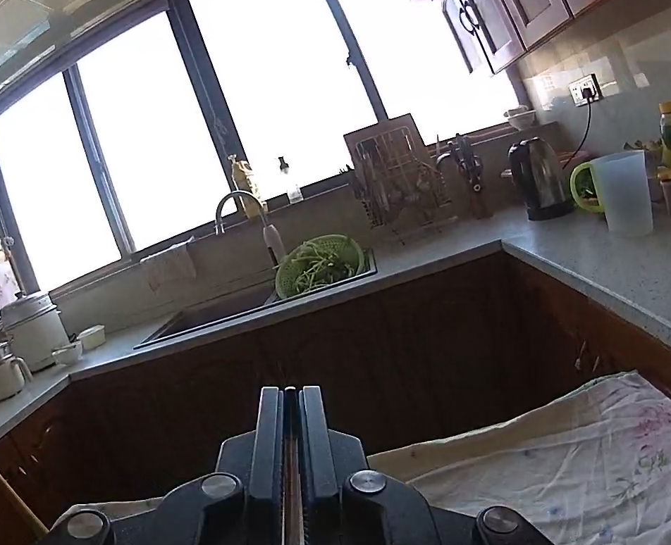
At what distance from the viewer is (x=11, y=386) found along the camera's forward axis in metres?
1.166

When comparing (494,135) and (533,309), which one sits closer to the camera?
(533,309)

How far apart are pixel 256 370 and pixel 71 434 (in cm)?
68.9

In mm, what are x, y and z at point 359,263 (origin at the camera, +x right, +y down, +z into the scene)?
(75, -28, 1371)

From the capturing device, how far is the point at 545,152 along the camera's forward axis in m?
1.105

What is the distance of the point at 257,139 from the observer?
1.814m

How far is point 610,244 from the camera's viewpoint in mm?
743

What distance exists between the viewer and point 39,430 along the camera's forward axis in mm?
1038

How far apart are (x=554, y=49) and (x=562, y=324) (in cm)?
105.5

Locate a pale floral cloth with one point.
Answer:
(629, 508)

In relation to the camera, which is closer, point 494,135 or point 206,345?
point 206,345

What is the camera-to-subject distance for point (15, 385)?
118.1 centimetres

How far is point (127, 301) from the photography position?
1781 millimetres

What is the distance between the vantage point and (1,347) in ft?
3.854

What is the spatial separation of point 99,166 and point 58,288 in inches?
26.76

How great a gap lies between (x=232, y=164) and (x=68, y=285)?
1.093 meters

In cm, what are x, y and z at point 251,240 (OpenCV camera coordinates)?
(-32.7, -12.7, 168.8)

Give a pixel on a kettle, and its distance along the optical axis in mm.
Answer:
(544,181), 1114 mm

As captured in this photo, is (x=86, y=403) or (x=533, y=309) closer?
(x=533, y=309)
